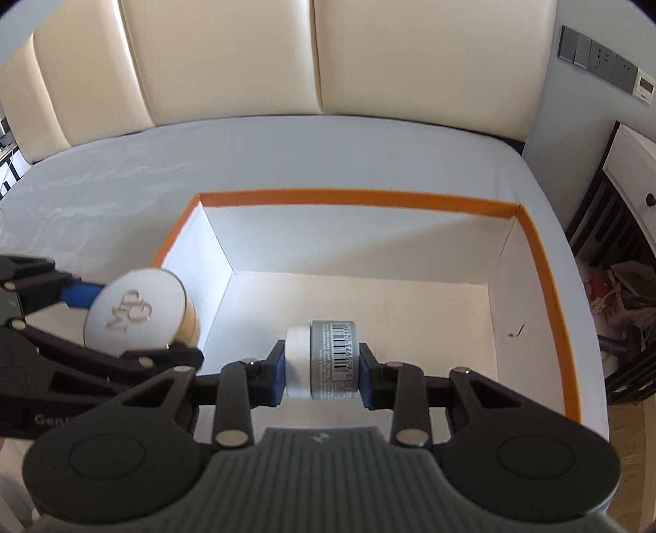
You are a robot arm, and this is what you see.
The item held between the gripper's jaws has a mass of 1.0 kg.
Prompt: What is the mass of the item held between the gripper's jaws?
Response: The held item has a mass of 1.0 kg.

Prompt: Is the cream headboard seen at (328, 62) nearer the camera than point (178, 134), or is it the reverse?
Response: the cream headboard seen at (328, 62)

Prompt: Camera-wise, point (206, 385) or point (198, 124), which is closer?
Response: point (206, 385)

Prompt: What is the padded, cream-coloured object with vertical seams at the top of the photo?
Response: It is a padded headboard.

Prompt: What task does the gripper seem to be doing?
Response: Moving a small container into or out of a box

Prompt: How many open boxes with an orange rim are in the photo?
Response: One

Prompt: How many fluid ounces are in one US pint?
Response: There are 16 US fluid ounces in one US pint.

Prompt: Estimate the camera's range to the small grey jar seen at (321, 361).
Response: ~12.0cm

